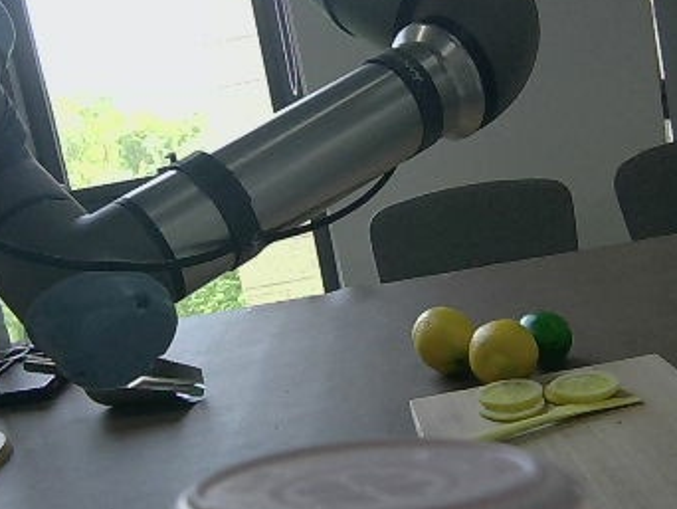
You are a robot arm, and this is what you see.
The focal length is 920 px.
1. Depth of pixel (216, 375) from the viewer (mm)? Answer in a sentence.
Pixel (216, 375) lies at roughly 1118 millimetres from the camera.
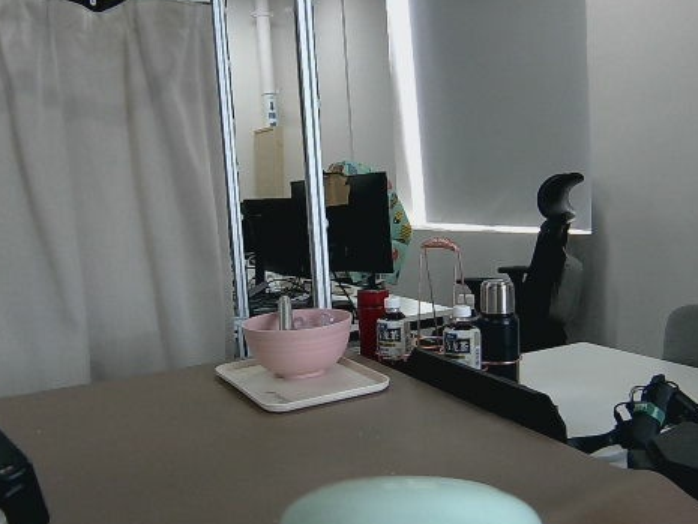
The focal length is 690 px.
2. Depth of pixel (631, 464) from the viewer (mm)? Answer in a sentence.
Pixel (631, 464) lies at roughly 772 millimetres from the camera.
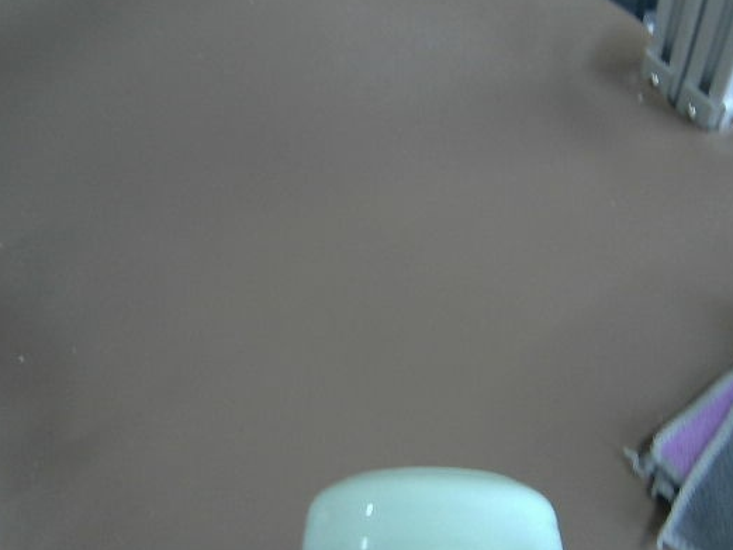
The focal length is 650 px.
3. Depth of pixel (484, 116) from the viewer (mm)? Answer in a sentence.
Pixel (484, 116) lies at roughly 458 millimetres from the camera.
